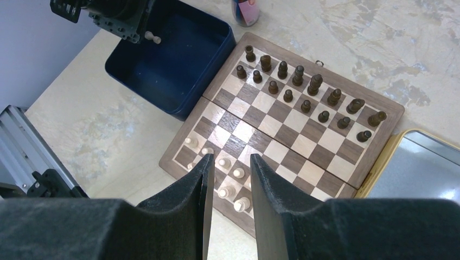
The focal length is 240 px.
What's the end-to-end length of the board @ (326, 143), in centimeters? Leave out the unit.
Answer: 28.4
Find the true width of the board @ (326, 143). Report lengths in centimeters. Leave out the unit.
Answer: 14.1
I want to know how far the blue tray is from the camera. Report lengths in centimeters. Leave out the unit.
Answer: 46.2
